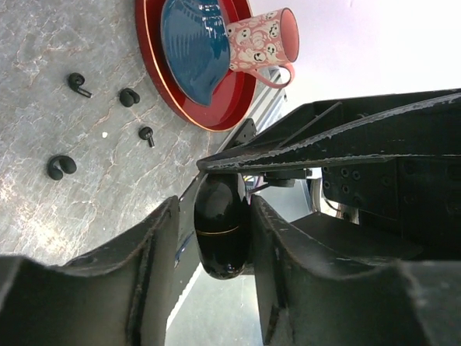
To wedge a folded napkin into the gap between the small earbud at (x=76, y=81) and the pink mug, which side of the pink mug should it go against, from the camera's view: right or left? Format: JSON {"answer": "left"}
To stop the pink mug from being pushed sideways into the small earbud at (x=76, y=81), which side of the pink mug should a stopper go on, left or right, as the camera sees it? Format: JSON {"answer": "left"}
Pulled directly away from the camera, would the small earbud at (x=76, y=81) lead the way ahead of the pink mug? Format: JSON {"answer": "no"}
